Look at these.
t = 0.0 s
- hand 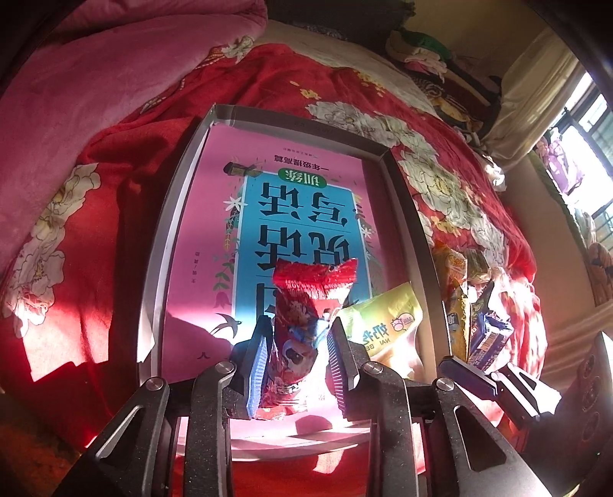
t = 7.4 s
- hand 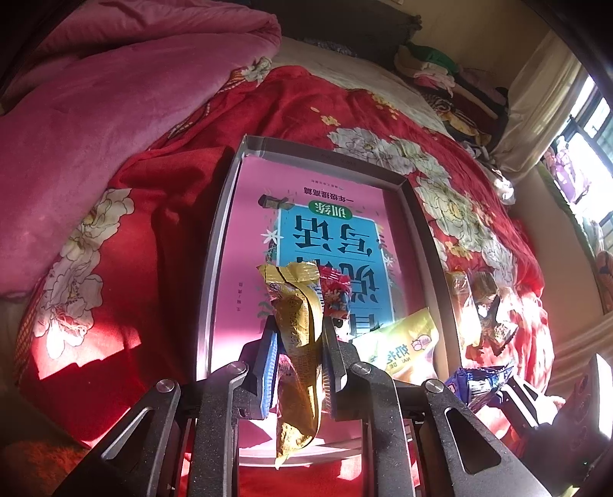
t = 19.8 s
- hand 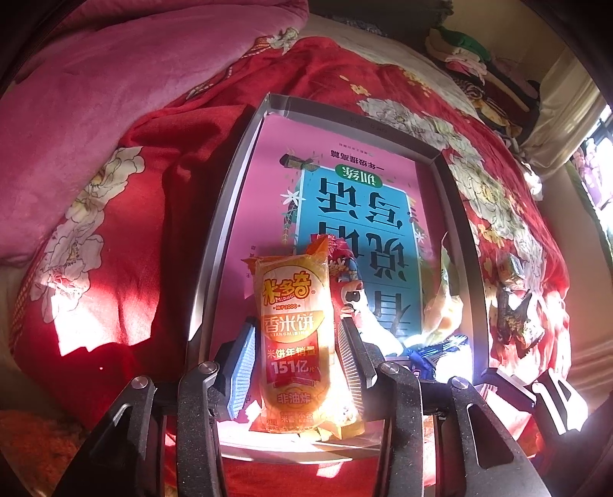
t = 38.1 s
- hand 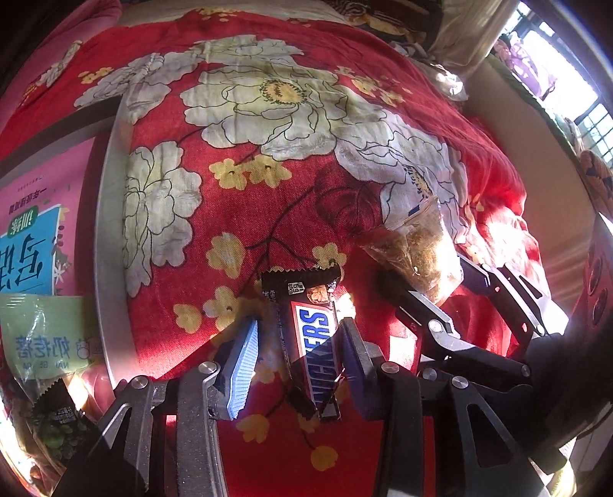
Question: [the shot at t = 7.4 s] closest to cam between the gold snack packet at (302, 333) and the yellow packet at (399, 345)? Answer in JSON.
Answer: {"answer": "gold snack packet"}

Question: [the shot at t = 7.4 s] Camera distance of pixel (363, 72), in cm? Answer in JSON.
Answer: {"answer_cm": 84.1}

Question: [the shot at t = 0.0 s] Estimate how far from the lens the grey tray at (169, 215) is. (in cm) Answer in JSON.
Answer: {"answer_cm": 14.5}

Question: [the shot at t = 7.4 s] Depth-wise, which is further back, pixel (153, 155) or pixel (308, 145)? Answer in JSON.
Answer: {"answer": "pixel (308, 145)"}

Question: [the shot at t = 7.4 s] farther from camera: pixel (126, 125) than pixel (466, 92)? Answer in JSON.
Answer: {"answer": false}

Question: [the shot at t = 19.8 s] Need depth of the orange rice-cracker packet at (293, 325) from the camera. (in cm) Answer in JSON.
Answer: {"answer_cm": 10.3}

